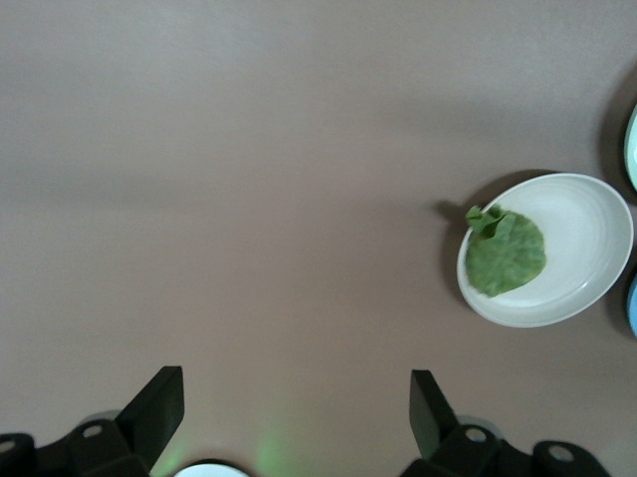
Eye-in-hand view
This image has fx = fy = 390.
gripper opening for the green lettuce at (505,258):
3.7 in
